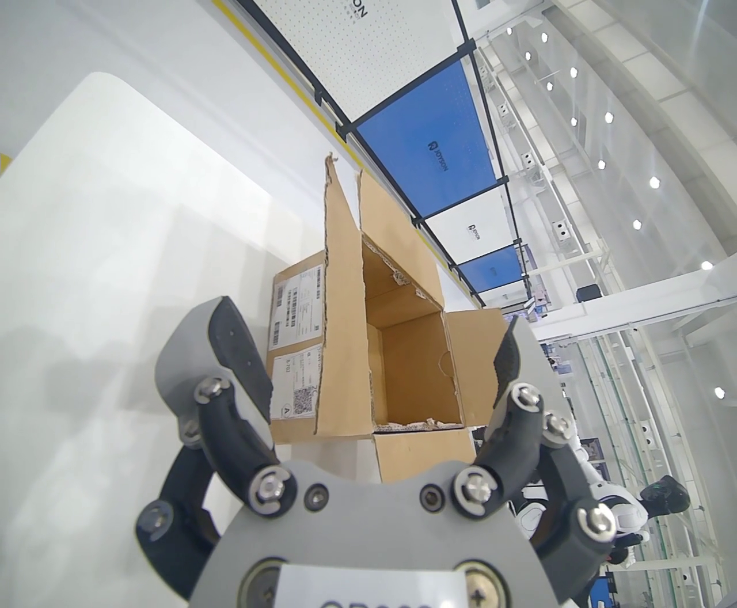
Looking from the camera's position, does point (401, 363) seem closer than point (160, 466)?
No

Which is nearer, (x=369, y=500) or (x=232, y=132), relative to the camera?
(x=369, y=500)

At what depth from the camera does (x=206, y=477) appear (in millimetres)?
79

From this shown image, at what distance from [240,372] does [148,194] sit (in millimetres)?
321

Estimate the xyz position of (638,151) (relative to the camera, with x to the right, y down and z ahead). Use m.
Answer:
(4.777, -2.769, 4.566)

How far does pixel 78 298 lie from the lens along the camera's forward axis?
0.718 ft

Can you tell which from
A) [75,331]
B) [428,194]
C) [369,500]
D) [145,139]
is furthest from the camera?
[428,194]

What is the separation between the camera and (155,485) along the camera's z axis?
227mm

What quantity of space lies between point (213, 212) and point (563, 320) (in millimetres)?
6080

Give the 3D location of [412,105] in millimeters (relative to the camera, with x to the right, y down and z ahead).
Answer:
(300, -1582, 2136)

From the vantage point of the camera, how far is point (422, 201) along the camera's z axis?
3.039 meters

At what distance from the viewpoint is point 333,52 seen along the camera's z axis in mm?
1789

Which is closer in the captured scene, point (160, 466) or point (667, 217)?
point (160, 466)

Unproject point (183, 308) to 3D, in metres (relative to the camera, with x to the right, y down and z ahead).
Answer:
(-0.208, 0.005, 0.293)

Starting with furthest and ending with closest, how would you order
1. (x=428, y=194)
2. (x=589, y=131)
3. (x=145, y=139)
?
1. (x=589, y=131)
2. (x=428, y=194)
3. (x=145, y=139)

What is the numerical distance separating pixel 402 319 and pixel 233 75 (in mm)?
1635

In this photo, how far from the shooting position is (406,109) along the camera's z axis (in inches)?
84.91

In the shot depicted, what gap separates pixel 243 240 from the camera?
38.5cm

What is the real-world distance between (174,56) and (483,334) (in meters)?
1.607

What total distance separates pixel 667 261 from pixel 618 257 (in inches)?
31.01

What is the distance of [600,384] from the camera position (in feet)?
18.442

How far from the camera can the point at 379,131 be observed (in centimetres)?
230.7

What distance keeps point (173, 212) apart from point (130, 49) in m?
1.209
